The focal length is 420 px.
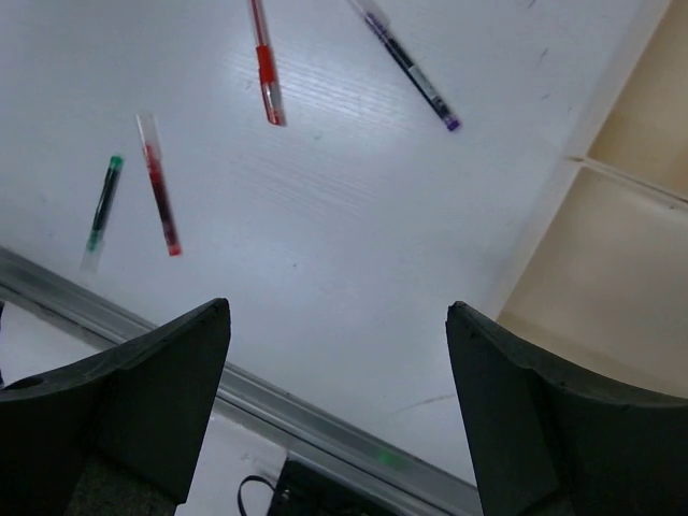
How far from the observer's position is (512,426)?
0.088 m

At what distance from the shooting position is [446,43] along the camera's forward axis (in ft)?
1.050

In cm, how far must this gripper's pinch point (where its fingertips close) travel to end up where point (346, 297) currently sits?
24.7

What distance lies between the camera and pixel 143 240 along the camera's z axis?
0.446 m

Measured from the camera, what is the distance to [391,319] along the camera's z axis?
0.389 m

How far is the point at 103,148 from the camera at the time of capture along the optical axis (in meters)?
0.431

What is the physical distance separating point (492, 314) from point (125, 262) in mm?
386

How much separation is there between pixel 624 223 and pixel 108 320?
532 mm

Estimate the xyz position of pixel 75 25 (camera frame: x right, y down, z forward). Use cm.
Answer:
(-27.0, -22.3, 40.5)

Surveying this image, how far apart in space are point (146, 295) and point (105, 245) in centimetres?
7.1

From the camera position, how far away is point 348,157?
363mm

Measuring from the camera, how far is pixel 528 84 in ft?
1.022

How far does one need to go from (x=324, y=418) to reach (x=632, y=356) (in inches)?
11.43

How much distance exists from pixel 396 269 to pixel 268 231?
0.127m

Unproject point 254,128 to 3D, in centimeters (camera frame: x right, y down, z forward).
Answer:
(-8.9, -11.4, 38.0)

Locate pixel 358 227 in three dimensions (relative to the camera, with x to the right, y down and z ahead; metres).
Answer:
(0.004, -0.025, 0.376)

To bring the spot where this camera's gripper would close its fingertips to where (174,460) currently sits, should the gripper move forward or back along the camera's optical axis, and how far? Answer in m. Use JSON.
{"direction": "back", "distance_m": 0.045}

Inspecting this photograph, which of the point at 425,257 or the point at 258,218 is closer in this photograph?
the point at 425,257

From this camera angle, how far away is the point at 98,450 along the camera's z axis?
7.4 centimetres

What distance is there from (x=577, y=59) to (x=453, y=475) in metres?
0.382

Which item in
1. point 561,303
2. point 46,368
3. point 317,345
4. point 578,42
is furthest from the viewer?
point 46,368

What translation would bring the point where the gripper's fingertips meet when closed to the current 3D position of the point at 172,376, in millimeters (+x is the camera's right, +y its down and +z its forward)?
(-39, 11, -46)

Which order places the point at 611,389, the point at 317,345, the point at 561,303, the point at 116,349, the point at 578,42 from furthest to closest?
the point at 317,345
the point at 561,303
the point at 578,42
the point at 116,349
the point at 611,389

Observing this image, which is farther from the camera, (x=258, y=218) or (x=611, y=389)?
(x=258, y=218)

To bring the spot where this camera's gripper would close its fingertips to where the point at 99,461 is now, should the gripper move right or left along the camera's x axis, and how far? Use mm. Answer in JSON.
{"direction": "left", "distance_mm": 39}

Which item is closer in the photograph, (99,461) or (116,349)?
(99,461)

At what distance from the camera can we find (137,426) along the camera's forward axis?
0.087 meters
